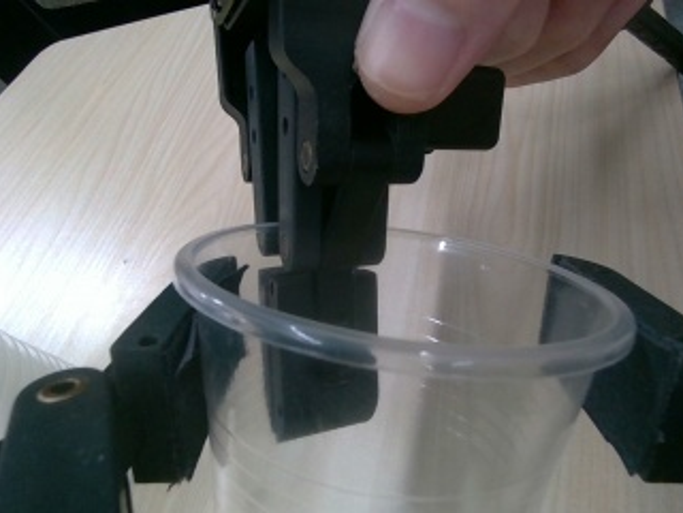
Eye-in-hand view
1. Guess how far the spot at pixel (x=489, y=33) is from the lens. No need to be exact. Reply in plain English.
Close to 7 cm.
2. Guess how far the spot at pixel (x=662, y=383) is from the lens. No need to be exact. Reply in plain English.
Close to 7 cm.
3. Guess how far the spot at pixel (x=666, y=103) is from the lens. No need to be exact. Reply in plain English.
Close to 21 cm.
